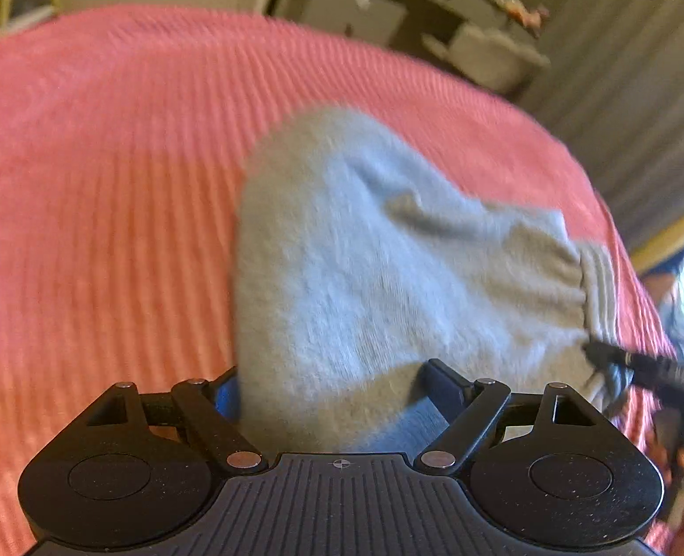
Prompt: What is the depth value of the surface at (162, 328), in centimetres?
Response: 16.5 cm

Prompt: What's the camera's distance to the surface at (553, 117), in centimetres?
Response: 130.4 cm

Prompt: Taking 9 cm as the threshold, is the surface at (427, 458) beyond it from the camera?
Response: no

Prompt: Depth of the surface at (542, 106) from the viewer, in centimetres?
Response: 134.5 cm

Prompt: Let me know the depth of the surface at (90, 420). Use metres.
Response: 0.063 m

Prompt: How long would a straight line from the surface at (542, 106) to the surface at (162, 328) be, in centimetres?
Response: 189.8 cm

